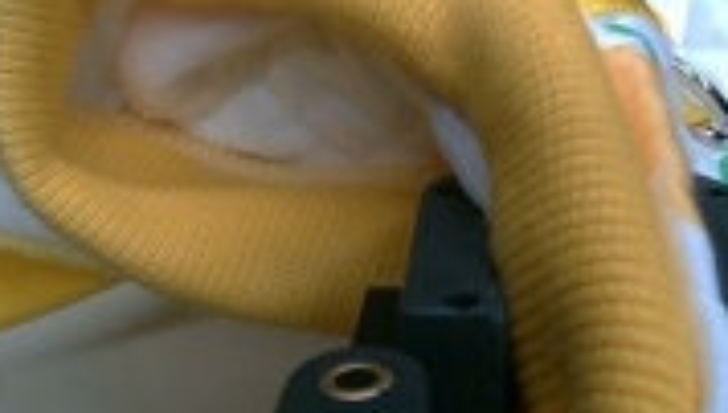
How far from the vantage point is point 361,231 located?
0.109m

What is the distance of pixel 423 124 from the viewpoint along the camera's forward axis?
10.4cm

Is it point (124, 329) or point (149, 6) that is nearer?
point (149, 6)

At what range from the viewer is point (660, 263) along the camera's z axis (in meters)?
0.072

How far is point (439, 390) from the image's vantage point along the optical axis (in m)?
0.078

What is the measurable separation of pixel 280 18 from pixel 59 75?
0.083ft

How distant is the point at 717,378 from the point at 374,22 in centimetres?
4.8

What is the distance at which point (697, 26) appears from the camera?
12.9cm

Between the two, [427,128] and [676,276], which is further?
[427,128]

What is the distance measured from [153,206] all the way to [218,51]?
2.0 cm

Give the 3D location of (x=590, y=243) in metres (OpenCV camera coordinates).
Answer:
(0.019, 0.003, 0.074)

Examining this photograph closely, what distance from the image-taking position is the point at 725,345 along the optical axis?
0.073m

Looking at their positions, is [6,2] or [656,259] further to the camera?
[6,2]

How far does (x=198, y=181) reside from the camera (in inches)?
4.36

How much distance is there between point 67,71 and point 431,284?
5.1 centimetres

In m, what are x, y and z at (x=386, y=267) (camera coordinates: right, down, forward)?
(0.003, 0.007, 0.108)

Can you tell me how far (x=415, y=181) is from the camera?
11.1 centimetres

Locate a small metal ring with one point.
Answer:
(713, 112)
